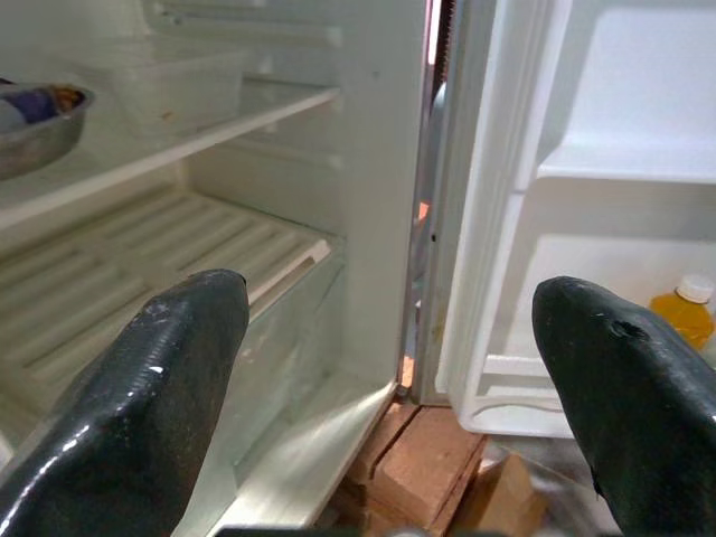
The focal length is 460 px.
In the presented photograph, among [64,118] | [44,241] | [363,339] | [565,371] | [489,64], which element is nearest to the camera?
[565,371]

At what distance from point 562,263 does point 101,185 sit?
0.46m

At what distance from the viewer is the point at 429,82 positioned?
1.414 feet

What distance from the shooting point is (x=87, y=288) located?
0.43 m

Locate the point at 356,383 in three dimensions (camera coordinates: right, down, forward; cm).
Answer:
(-0.5, 16.9, 66.8)

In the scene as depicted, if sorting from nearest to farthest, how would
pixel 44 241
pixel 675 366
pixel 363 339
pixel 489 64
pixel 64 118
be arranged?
1. pixel 675 366
2. pixel 64 118
3. pixel 489 64
4. pixel 44 241
5. pixel 363 339

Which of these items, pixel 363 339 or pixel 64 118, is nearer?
pixel 64 118

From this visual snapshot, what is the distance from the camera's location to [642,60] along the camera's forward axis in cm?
38.0

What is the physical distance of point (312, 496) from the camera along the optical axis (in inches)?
20.68

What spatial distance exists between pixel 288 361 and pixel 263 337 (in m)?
0.08

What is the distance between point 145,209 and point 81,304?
180 millimetres

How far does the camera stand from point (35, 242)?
48.1 centimetres

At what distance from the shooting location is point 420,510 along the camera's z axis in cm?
59.6

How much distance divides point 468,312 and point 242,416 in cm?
27.4

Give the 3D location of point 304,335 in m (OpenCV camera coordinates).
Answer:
(-0.069, 0.083, 0.567)

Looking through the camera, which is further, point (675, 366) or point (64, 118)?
point (64, 118)

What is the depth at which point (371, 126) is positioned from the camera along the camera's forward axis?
0.48 m

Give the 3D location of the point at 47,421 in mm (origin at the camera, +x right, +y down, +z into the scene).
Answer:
(-39, 19, 55)

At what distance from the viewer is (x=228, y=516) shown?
49.4 centimetres

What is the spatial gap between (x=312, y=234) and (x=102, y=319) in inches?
9.26

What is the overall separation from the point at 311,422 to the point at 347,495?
0.579 ft

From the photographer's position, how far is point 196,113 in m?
0.35

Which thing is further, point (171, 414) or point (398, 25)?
point (398, 25)
